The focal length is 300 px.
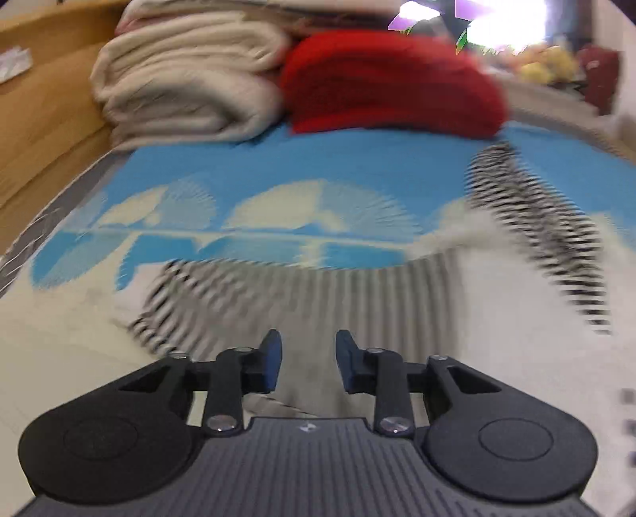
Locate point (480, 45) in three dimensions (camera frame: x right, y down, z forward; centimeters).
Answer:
(106.0, -137.0, 124.4)

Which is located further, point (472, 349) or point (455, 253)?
point (455, 253)

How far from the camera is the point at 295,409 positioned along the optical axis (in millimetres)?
226

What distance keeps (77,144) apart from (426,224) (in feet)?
3.253

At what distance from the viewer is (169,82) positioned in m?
0.614

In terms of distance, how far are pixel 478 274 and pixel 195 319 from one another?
1.092ft

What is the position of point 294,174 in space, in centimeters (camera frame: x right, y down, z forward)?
(-3.0, -16.6, 52.7)

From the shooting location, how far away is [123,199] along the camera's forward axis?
53.1 centimetres

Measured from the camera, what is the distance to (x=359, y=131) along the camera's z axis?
673mm

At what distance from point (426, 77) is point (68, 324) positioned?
2.742 ft

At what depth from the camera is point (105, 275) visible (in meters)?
0.371

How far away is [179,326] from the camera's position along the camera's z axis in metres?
0.302

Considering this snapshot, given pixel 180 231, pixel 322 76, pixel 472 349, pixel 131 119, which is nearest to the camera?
pixel 472 349

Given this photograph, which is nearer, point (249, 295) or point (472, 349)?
point (472, 349)

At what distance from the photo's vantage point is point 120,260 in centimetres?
39.0

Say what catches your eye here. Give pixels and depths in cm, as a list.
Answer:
- sleeve (318, 302): 31.1 cm

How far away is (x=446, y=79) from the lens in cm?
54.2

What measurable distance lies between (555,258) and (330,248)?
13.00 inches
